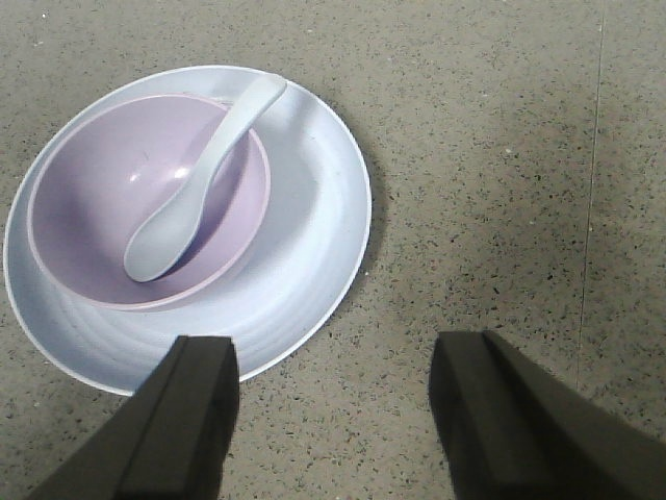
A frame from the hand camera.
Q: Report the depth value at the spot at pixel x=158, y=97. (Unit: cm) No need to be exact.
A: 32 cm
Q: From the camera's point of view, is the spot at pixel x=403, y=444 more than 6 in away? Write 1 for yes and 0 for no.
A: 1
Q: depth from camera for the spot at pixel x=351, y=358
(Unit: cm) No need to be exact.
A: 30 cm
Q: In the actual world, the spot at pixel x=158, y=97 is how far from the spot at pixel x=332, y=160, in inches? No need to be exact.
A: 5 in
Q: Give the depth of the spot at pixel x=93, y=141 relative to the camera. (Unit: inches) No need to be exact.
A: 12 in
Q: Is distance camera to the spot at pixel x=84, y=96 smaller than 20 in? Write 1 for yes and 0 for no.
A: 1
